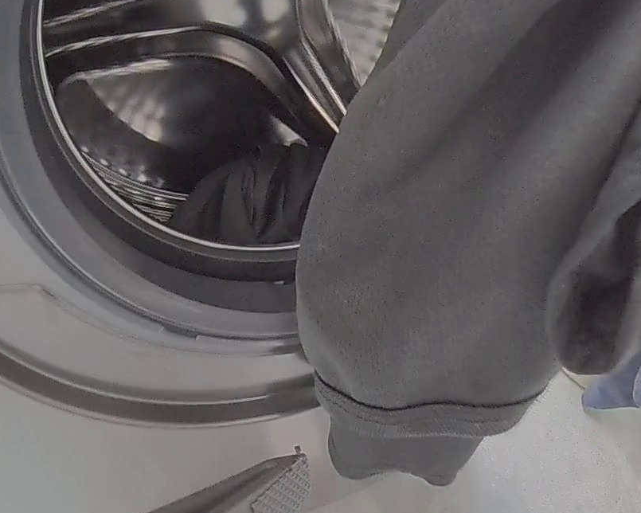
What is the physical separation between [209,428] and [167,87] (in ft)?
1.073

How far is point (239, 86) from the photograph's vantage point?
446 millimetres

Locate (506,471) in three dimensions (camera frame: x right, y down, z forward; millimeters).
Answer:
(241, 314, 510)

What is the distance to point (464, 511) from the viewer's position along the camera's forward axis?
46.2 cm

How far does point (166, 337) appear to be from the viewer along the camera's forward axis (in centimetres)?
22.9

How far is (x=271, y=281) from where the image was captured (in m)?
0.291

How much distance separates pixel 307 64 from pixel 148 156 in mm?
195

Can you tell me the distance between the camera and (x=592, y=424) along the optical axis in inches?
23.01

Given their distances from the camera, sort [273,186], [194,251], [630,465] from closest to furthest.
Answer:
[194,251] < [273,186] < [630,465]

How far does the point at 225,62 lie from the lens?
0.425 metres

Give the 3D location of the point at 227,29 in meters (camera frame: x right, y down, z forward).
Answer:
(-0.105, -0.219, 0.401)

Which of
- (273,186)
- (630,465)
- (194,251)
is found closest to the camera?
(194,251)

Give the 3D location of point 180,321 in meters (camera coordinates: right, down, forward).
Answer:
(-0.075, 0.033, 0.228)

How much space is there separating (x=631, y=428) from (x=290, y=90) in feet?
2.558

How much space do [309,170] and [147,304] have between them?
0.232 metres

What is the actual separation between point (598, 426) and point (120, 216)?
0.743 metres

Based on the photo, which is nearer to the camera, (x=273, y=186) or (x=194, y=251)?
(x=194, y=251)

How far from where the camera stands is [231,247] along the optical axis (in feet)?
0.993

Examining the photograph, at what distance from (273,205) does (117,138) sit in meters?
0.190

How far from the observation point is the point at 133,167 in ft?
1.466

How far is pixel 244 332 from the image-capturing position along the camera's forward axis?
9.80 inches
